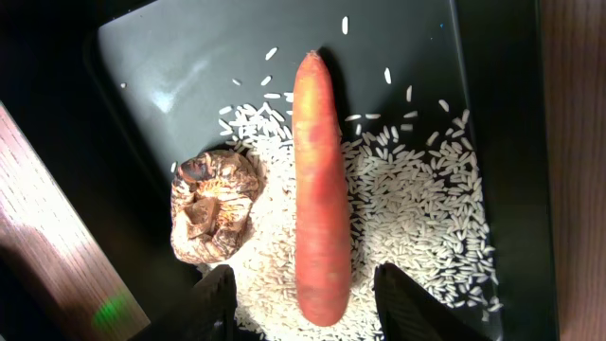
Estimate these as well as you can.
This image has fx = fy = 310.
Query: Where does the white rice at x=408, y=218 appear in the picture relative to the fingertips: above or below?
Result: Above.
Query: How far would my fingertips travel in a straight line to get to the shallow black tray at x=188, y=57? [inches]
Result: Approximately 4.4 in.
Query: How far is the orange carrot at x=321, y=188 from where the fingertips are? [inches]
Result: Approximately 2.1 in.
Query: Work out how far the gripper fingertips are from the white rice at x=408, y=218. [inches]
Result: Approximately 3.4 in.
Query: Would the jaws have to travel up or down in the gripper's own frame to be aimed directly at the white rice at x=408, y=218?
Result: Down.
